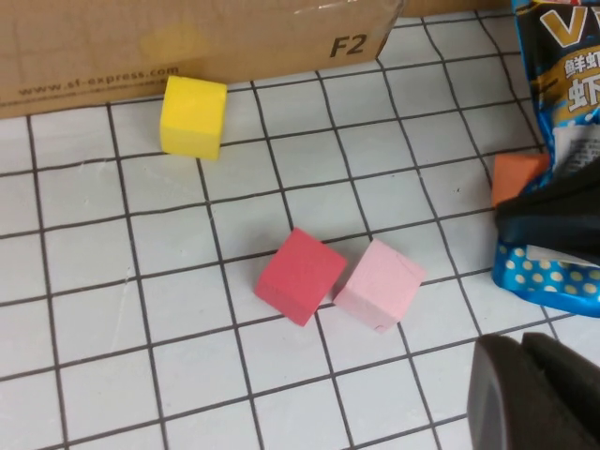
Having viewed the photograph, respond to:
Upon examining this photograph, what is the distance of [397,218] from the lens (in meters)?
0.371

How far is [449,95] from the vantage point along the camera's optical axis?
16.50 inches

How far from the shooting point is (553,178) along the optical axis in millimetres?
353

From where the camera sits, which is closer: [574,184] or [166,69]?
[574,184]

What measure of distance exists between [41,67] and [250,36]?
4.72 inches

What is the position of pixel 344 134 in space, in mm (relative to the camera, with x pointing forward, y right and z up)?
(391, 33, 68)

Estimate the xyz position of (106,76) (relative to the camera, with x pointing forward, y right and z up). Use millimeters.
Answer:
(341, -114, 93)

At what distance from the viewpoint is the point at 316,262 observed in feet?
1.022

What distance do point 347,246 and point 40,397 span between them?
19.2 centimetres

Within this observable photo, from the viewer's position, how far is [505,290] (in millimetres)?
363

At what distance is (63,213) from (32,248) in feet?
0.088

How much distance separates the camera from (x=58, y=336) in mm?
310

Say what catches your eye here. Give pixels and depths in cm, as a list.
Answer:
- orange cube (517, 177): 37.6 cm

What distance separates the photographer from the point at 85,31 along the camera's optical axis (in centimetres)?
30.0

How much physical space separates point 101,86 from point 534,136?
301 millimetres

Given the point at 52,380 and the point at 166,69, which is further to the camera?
the point at 166,69

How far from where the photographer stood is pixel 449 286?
358 millimetres

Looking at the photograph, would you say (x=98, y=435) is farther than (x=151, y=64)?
No
